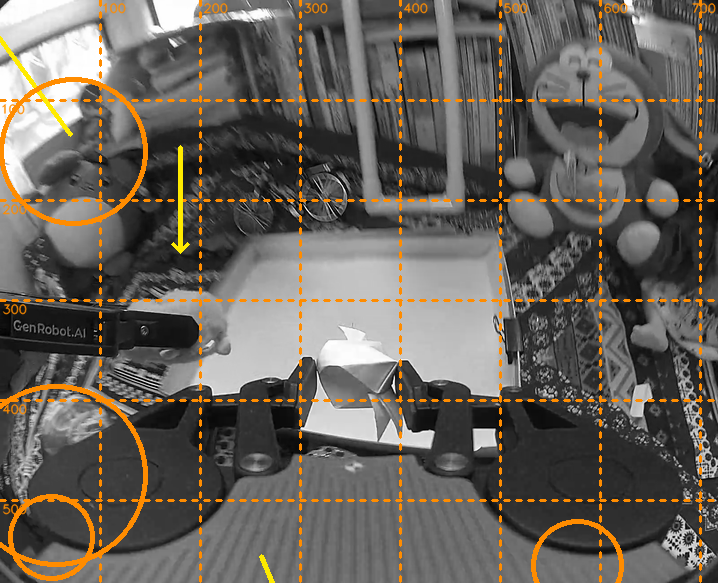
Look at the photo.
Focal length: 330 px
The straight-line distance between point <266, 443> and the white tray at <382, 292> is twenty-eight centimetres.
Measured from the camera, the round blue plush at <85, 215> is thirty-eight centimetres away.
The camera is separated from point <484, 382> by twenty-four centimetres.
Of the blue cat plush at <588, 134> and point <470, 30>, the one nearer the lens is the blue cat plush at <588, 134>.
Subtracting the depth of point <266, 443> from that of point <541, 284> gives twenty-five centimetres.
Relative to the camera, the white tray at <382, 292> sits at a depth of thirty-four centimetres.
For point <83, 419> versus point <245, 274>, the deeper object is point <245, 274>.
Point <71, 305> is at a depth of nine centimetres.
